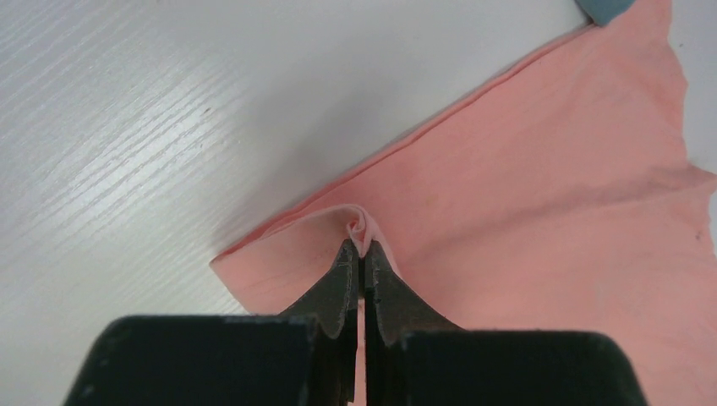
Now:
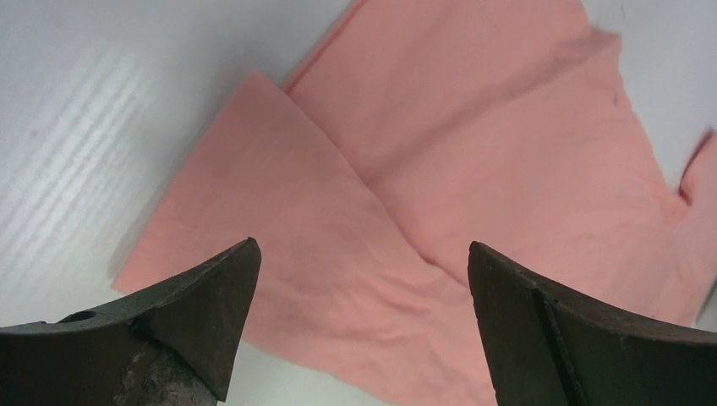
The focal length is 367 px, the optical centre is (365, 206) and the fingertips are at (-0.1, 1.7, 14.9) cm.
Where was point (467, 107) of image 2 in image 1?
[559, 201]
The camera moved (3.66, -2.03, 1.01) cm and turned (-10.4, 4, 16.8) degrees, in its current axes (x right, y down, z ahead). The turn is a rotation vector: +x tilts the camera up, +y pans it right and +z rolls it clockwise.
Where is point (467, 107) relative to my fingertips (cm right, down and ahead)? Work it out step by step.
Match in image 1: (559, 201)
Lens distortion: small
Corrected for the turn = (559, 201) rotated by (10.4, -4, -16.8) degrees = (514, 83)
Parallax in x = 514 - 467 = 47 px
Pixels from centre = 514 - 365 = 149 px
Depth = (focal length * move right - pixels from centre * move ahead) / parallax = (367 * 3.66 - 149 * 1.01) / 47 = (1343.22 - 150.49) / 47 = 1192.73 / 47 = 25.4 cm
Right of the camera = (x - centre x) * depth / focal length = (467 - 365) * 25.4 / 367 = 7.1 cm
Down from the camera = (y - centre y) * depth / focal length = (107 - 206) * 25.4 / 367 = -6.9 cm
From the fingertips = (right, down, depth) - fingertips = (7.1, -6.9, 25.4) - (-0.1, 1.7, 14.9) = (7.2, -8.6, 10.5) cm
Between the fingers? no
